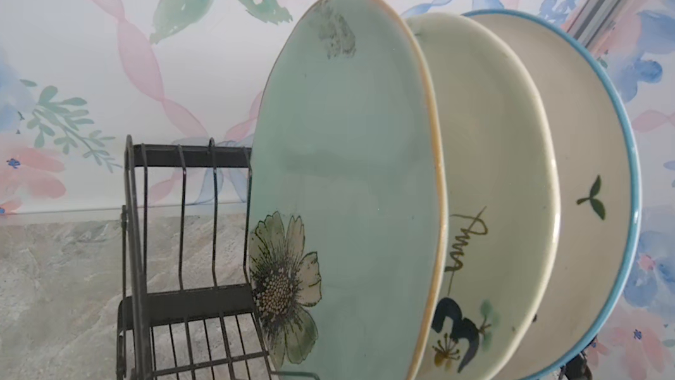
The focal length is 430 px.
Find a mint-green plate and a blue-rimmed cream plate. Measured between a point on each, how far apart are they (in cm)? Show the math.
Mint-green plate: at (344, 217), depth: about 20.9 cm
Blue-rimmed cream plate: at (587, 178), depth: about 19.3 cm
Offset across the image: about 11.1 cm
Depth offset = 20.9 - 19.3 = 1.6 cm
Total distance = sqrt(offset across the image^2 + depth offset^2) = sqrt(11.1^2 + 1.6^2) = 11.2 cm
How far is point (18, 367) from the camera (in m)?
0.397
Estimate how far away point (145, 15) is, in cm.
42.9
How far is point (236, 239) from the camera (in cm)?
57.9
